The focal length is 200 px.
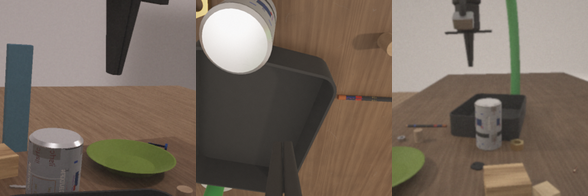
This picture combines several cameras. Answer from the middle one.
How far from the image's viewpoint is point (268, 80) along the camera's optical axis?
0.331 metres

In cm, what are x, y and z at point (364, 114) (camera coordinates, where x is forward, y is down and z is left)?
(38.6, 3.2, -13.6)

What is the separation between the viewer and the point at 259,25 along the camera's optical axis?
0.542ft

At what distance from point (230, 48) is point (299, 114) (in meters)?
0.225

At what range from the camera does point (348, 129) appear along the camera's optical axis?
0.407m

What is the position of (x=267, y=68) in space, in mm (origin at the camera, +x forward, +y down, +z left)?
(318, -49, 43)

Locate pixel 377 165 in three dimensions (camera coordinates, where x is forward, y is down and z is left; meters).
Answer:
(0.477, 0.161, -0.200)

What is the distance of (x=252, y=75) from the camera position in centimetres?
32.4

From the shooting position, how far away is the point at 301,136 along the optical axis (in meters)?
0.395

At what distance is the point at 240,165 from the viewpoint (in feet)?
1.455

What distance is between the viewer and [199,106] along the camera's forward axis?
35.3 centimetres

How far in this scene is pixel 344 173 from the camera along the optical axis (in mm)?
493

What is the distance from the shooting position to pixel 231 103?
35.5 cm

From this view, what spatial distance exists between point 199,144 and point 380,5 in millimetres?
419
